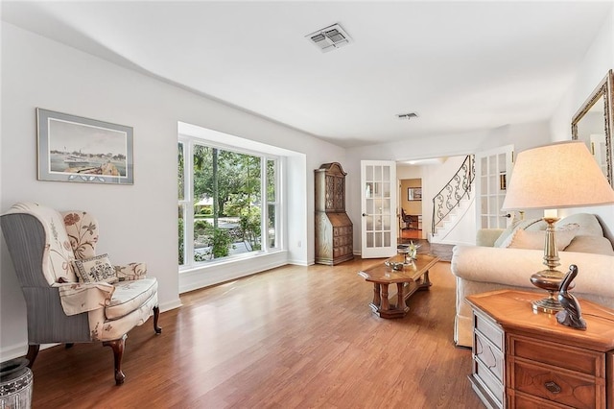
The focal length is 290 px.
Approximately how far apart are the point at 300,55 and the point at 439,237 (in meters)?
7.62

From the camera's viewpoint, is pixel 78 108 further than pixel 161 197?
No

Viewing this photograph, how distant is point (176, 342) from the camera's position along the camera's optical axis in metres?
2.47

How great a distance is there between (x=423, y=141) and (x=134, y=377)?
5941mm

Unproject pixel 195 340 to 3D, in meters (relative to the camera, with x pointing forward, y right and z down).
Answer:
(2.50, -0.95, 1.15)

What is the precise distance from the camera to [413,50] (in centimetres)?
260

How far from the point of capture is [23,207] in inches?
78.8

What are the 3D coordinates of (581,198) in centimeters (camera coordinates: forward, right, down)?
(135, 126, -3)

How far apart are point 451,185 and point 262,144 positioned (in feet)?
23.9

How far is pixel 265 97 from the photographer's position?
12.1ft

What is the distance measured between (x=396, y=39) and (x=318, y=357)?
2.58 metres

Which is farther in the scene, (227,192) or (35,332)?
(227,192)

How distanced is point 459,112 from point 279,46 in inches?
123

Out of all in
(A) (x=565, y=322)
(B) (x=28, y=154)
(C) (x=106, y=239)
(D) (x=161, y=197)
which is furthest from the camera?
(D) (x=161, y=197)

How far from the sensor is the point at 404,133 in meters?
5.67

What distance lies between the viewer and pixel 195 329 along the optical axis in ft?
8.92

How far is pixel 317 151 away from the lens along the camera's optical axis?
5.96m

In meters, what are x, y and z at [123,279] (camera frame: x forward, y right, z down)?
(2.54, -1.58, 0.65)

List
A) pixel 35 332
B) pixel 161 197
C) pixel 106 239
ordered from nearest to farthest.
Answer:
pixel 35 332 → pixel 106 239 → pixel 161 197

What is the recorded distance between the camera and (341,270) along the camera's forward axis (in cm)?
522

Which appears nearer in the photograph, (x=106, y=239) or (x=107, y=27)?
(x=107, y=27)

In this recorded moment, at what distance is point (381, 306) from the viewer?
9.83ft

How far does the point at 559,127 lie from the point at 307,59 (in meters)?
3.75
